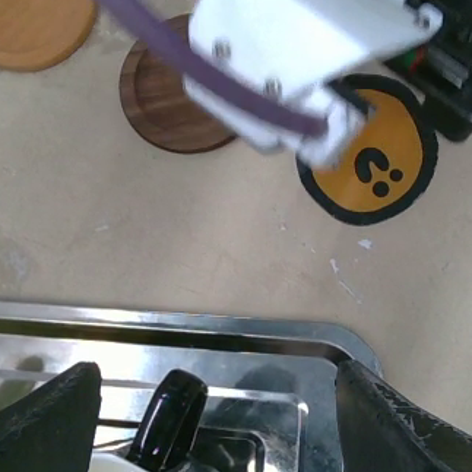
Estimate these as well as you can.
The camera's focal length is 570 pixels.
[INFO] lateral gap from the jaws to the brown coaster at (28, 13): 13.2 cm to the left.
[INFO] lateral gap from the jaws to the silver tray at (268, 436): 2.0 cm to the right.
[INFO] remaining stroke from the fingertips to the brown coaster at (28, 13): 29.1 cm.
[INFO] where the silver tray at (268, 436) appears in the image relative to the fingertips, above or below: Below.
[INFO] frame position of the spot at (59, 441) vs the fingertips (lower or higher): Lower.
